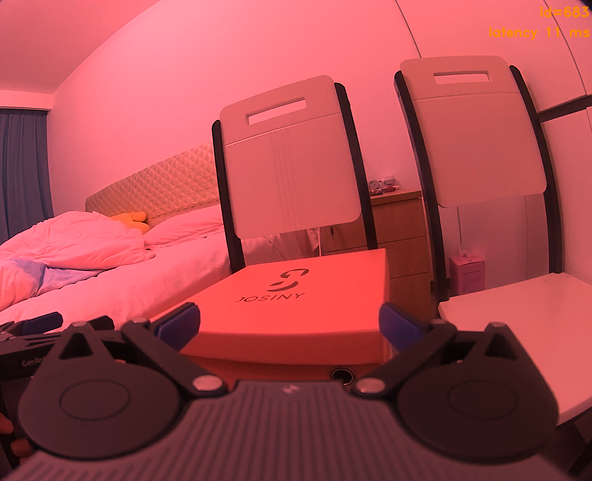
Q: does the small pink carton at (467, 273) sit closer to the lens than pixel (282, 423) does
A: no
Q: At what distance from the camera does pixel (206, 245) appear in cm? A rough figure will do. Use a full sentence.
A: The distance from the camera to pixel (206, 245) is 70 centimetres.
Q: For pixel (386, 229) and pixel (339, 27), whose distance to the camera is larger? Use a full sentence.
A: For pixel (386, 229) versus pixel (339, 27), the deeper object is pixel (339, 27).
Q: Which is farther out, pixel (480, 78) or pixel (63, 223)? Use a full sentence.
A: Measured from the camera, the farther of pixel (480, 78) and pixel (63, 223) is pixel (63, 223).
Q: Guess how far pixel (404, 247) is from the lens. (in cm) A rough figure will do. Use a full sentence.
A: From the lens, pixel (404, 247) is about 98 centimetres away.
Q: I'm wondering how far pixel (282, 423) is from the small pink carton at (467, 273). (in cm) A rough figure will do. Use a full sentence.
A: A string stretched from the small pink carton at (467, 273) to pixel (282, 423) would measure 125 centimetres.
